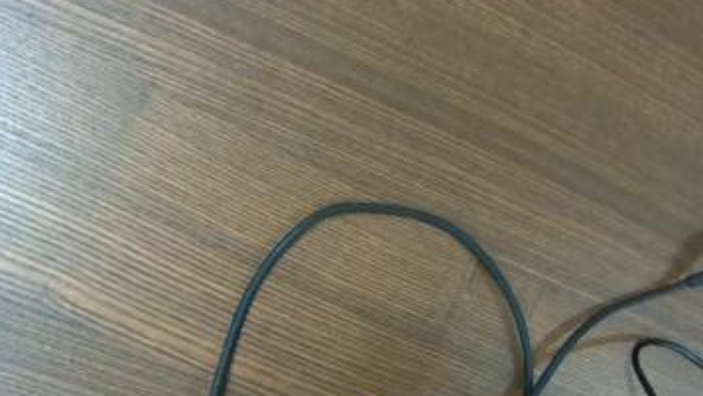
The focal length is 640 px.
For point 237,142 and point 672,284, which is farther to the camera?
point 672,284

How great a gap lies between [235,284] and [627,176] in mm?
204

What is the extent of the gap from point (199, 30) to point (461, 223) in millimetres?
146

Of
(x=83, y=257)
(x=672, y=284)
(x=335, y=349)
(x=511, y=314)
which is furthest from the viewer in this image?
(x=672, y=284)

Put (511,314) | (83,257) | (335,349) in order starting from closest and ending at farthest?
(83,257) < (335,349) < (511,314)

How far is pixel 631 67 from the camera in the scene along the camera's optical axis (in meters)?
0.333

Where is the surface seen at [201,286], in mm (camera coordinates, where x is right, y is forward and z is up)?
(-64, 271, -38)

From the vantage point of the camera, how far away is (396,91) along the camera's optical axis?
0.984ft

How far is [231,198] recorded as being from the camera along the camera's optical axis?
27.8 cm

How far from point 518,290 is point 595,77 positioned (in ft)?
0.380

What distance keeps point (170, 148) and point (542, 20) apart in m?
0.191

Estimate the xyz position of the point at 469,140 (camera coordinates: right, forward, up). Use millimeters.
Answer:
(56, 307, 27)

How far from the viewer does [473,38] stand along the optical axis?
312 millimetres

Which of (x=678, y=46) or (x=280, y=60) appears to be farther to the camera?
(x=678, y=46)

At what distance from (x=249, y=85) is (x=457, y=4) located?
0.357 feet

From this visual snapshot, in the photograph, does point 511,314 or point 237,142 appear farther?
point 511,314

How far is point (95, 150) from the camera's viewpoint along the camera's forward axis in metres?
0.266

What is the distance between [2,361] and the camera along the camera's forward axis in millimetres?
250

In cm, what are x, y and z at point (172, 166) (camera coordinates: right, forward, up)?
(-7.6, 27.3, 1.3)

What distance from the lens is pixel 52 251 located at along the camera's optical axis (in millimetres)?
258

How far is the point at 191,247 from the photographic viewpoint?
0.272m

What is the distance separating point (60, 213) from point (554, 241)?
0.739 ft

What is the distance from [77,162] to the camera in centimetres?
26.4
